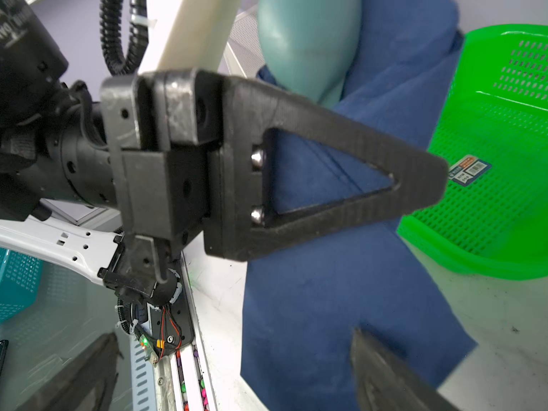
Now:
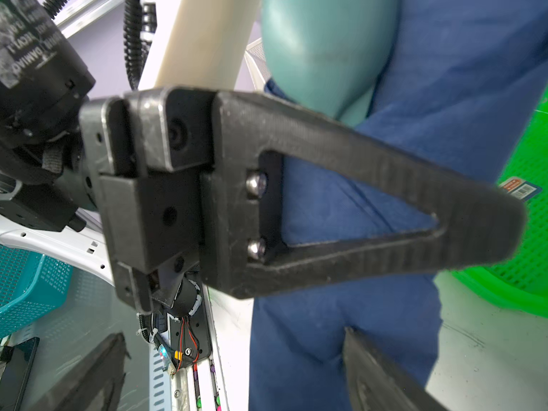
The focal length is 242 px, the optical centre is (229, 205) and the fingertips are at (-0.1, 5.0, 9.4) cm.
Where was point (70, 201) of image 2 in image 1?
[39, 190]
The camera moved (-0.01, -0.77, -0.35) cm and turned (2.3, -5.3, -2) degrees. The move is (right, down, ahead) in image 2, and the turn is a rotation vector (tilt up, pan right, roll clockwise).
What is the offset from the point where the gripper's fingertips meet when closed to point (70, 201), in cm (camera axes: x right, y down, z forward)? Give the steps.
In image 1: (39, 190)
Lens distortion: small, but non-square pixels can throw off triangulation
Depth ≈ 16.1 cm
Right of the camera = (x - centre x) × depth / focal length = (70 - 229) × 16.1 / 242 = -10.6 cm
Down from the camera = (y - centre y) × depth / focal length = (201 - 205) × 16.1 / 242 = -0.3 cm
Offset = (right, down, depth) - fingertips = (-10.6, -0.3, 16.1) - (-0.1, 5.0, 9.4) = (-10.5, -5.3, 6.7) cm
Between the fingers? no
